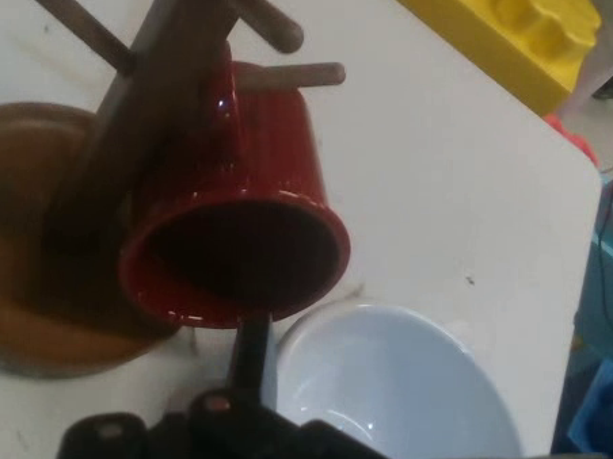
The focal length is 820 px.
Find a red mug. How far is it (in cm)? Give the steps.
Location: (236, 238)
Opposite edges: (180, 322), (310, 123)
Size in pixels = sqrt((310 - 180)**2 + (322 - 123)**2) = 238 px
Real size ~ 10.9 cm
Depth = focal length * real size / size in pixels = 820 * 10.9 / 238 = 37.6 cm
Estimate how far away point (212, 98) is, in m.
0.317
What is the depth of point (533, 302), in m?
0.580
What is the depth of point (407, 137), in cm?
61.3
